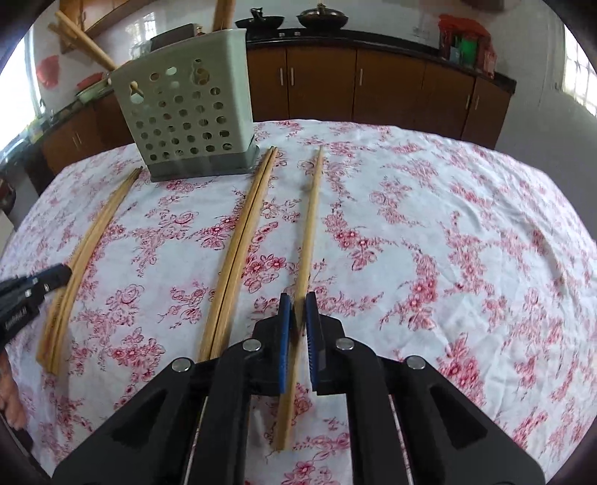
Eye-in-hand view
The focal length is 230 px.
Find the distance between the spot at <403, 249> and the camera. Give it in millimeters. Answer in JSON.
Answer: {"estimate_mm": 154}
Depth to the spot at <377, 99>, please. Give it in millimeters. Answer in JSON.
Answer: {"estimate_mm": 1091}
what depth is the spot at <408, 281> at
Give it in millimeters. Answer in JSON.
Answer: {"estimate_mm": 137}
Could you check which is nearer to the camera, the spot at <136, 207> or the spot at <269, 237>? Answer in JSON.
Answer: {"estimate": "spot at <269, 237>"}
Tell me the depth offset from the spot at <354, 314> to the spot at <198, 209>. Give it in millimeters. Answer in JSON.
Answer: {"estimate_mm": 61}
